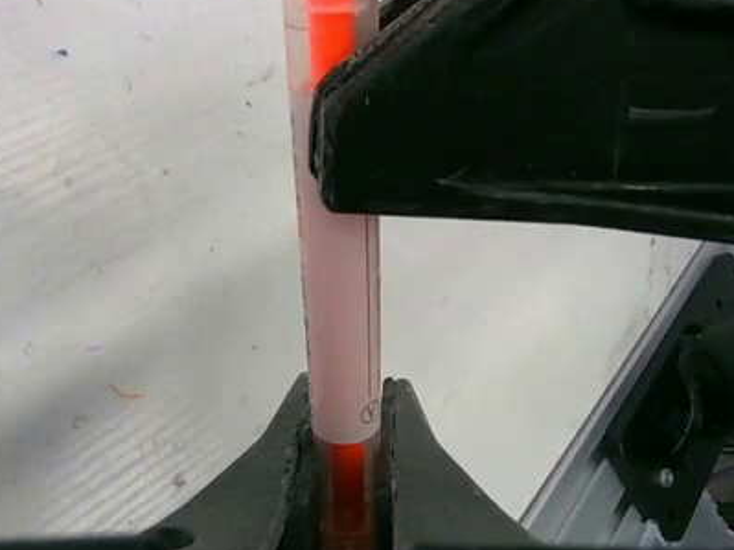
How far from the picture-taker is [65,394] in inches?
8.36

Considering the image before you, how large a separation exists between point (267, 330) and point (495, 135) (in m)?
0.194

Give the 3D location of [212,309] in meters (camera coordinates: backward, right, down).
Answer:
(-0.246, -0.052, 0.012)

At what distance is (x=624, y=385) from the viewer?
37.5 cm

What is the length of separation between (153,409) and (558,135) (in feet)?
0.608

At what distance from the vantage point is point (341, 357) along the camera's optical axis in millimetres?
93

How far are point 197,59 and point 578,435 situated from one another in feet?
0.800

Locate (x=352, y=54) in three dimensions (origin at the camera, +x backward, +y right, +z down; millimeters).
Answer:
(-77, -2, -24)

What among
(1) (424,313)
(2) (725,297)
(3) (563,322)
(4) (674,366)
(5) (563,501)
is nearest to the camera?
(1) (424,313)

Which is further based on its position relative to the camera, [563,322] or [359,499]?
[563,322]

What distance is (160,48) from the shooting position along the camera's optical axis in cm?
25.6

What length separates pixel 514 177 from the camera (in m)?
0.074

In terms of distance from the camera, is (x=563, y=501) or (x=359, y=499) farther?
(x=563, y=501)

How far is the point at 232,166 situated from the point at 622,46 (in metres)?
0.208

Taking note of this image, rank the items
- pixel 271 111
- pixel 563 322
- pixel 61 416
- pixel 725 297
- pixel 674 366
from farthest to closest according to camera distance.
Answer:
pixel 725 297 → pixel 674 366 → pixel 563 322 → pixel 271 111 → pixel 61 416

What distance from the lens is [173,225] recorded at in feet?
0.801

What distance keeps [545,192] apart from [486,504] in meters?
0.038

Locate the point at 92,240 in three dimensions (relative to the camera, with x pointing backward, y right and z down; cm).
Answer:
(-22.7, -8.5, -1.1)

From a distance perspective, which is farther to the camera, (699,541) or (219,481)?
(699,541)

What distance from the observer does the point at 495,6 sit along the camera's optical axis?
0.219 feet

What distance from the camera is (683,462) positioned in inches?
14.58

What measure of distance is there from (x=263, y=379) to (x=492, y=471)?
11.7 cm

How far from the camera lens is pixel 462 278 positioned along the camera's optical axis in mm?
322
